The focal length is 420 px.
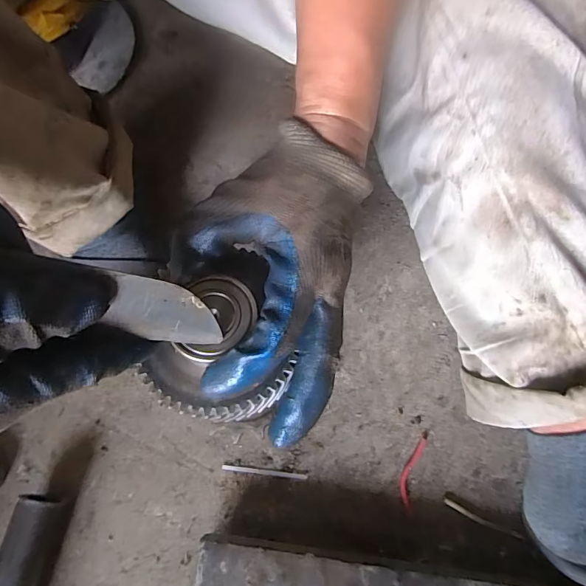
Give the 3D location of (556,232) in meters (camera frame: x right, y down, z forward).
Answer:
(0.157, -0.036, 0.249)

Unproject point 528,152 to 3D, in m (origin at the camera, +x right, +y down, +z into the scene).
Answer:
(0.136, -0.081, 0.242)

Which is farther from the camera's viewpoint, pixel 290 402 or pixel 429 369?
pixel 429 369

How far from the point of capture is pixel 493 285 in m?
0.279

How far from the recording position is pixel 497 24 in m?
0.246

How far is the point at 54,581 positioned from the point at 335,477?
226 mm

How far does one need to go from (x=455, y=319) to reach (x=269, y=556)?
21.7 centimetres

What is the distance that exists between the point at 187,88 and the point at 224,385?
0.415 metres

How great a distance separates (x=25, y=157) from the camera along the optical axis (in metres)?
0.229

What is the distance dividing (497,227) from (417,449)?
0.193 metres

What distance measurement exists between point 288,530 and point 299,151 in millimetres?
278

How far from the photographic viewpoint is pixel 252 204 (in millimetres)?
222

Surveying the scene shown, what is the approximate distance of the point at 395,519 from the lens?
1.074 feet

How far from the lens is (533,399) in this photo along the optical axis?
0.268 meters

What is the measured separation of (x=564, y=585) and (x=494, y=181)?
0.289m

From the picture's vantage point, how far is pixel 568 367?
0.879ft

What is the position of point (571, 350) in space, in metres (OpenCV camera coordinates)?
(0.177, 0.037, 0.266)

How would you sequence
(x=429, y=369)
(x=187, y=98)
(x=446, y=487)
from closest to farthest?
(x=446, y=487) < (x=429, y=369) < (x=187, y=98)

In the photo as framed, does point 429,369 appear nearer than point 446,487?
No

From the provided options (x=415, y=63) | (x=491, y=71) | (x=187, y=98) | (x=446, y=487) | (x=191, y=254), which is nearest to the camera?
(x=191, y=254)

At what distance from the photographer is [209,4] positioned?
0.300 metres

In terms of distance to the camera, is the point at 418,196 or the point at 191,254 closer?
the point at 191,254

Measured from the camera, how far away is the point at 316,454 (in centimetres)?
35.1
